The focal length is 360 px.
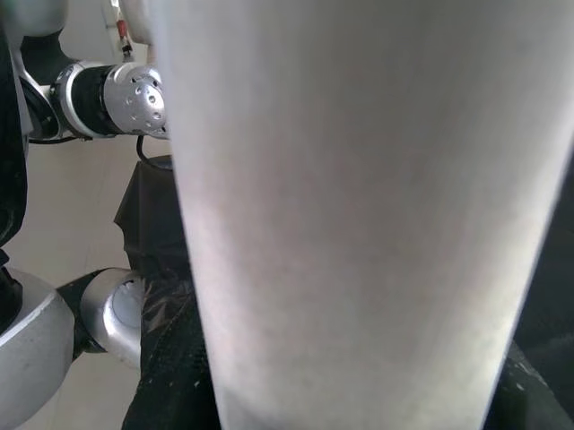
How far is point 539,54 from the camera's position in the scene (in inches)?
1.57

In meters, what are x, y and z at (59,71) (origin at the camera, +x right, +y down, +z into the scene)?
(-0.213, -0.133, 0.332)

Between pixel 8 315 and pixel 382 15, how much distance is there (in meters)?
0.375

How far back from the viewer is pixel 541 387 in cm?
6.5

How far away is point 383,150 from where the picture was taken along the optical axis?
1.71 inches

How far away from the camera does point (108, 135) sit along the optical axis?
348mm

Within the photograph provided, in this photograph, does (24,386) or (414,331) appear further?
(24,386)

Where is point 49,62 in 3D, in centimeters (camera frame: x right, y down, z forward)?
(-21.8, -13.8, 32.6)

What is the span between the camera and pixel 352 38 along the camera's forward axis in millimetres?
40

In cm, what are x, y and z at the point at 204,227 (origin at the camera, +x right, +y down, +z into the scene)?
(-1.3, 0.2, 5.6)

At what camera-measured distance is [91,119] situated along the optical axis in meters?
0.326

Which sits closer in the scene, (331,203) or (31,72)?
(331,203)

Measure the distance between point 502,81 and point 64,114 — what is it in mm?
378

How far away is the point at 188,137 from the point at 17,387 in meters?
0.365

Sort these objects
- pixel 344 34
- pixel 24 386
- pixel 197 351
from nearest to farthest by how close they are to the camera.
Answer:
1. pixel 344 34
2. pixel 197 351
3. pixel 24 386

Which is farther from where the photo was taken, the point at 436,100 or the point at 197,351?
the point at 197,351

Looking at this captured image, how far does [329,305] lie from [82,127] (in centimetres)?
35.9

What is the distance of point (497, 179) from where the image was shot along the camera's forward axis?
0.147 ft

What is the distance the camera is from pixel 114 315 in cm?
39.3

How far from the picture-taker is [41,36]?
0.312 metres

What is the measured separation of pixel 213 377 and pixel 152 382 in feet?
0.033

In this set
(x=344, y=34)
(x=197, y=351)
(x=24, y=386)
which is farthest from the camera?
(x=24, y=386)
